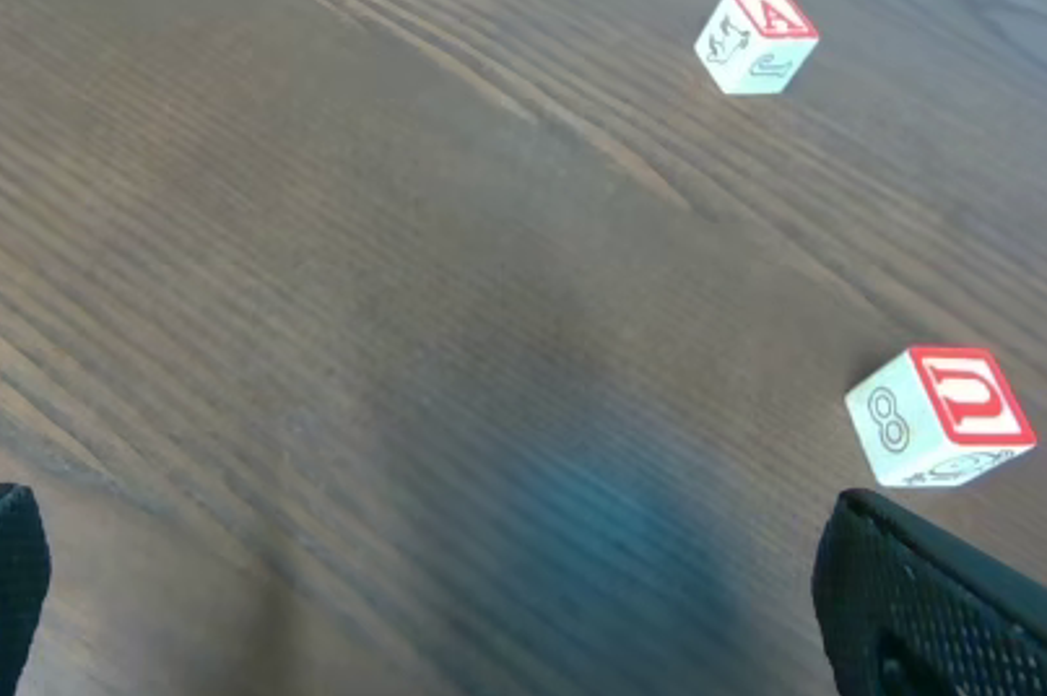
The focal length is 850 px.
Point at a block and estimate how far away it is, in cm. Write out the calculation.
Position in the image: (933, 411)
Edges: (864, 451), (1003, 381)
Span in the image = sqrt((1003 - 864)**2 + (451 - 381)**2) = 156 px
Actual span ~ 4.3 cm
Distance from the camera = focal length * actual span / span in the image = 850 * 4.3 / 156 = 23.4 cm
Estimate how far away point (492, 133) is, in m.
0.296
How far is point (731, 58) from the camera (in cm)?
33.7
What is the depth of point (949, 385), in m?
0.236
